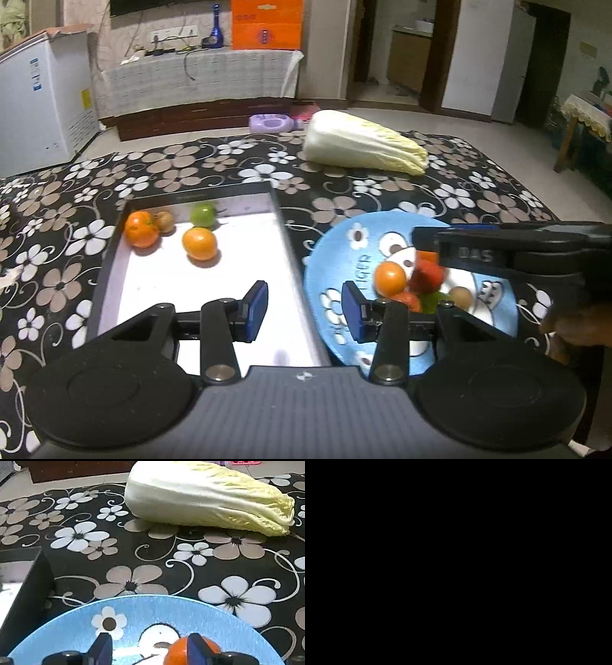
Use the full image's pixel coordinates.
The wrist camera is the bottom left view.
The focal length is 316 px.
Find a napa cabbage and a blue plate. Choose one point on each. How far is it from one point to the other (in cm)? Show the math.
Napa cabbage: at (208, 500), depth ≈ 34.1 cm
Blue plate: at (144, 617), depth ≈ 24.6 cm
Difference across the image ≈ 13.2 cm
Depth difference = 34.1 − 24.6 = 9.5 cm
Distance = √(difference across the image² + depth difference²) = √(13.2² + 9.5²) = 16.3 cm
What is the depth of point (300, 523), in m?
0.366
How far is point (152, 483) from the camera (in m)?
0.349
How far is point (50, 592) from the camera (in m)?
0.318
